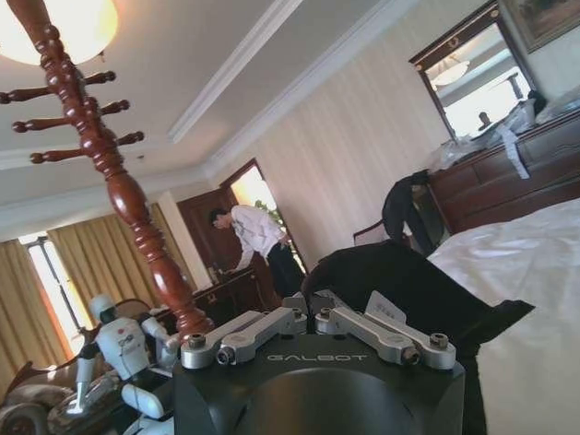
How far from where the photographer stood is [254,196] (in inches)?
209.11

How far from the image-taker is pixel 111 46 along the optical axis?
8.084ft

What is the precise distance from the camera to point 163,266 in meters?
0.88

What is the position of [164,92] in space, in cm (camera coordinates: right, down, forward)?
(-116.9, -116.5, 334.7)

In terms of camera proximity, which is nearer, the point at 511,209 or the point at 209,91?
the point at 511,209

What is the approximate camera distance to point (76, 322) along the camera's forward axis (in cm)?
453.5

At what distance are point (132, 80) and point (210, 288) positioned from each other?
199.0cm

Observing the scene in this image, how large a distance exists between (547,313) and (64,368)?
4389 millimetres

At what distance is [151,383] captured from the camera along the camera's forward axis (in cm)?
232.5

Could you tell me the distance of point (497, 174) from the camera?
265.0 cm

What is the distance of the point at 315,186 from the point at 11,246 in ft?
12.22

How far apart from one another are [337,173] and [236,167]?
174.0 cm

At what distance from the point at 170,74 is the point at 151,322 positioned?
2.07 meters

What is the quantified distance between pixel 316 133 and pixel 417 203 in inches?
67.58

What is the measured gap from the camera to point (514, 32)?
273.8 cm

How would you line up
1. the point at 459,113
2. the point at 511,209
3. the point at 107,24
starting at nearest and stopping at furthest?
1. the point at 107,24
2. the point at 511,209
3. the point at 459,113

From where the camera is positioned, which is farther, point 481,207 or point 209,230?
point 209,230

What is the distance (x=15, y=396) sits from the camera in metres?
3.16

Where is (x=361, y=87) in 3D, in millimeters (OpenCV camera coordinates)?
(728, -1325, 3670)

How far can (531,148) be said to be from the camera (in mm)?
2477

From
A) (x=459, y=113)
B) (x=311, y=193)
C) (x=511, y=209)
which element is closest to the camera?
(x=511, y=209)

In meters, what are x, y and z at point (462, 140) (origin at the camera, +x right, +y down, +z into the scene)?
(1.380, -0.617, 2.893)

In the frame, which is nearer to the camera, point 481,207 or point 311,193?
point 481,207
